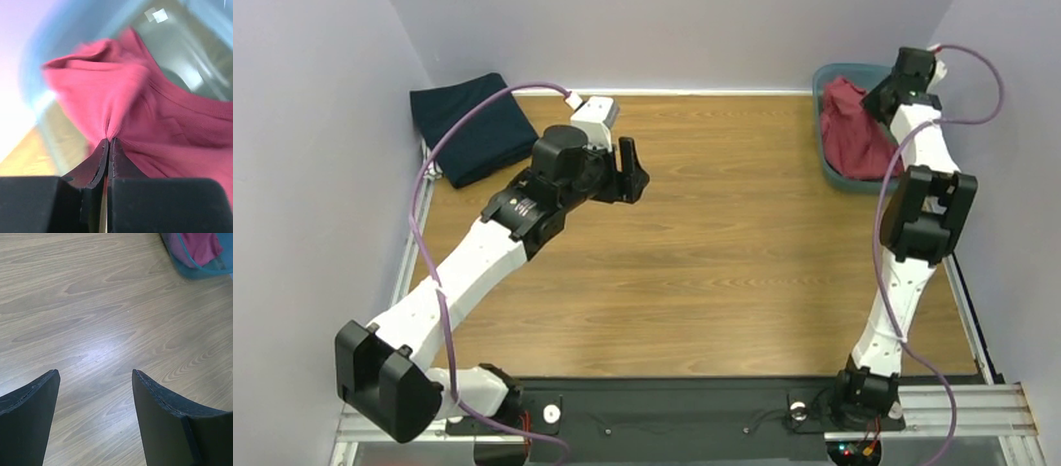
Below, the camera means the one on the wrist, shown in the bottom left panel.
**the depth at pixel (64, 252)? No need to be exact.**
Approximately 17 in.

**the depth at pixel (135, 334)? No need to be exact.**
Approximately 18 in.

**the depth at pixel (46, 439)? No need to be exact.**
Approximately 5 in.

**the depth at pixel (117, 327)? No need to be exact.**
Approximately 18 in.

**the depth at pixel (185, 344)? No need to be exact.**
Approximately 20 in.

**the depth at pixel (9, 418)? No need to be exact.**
Approximately 3 in.

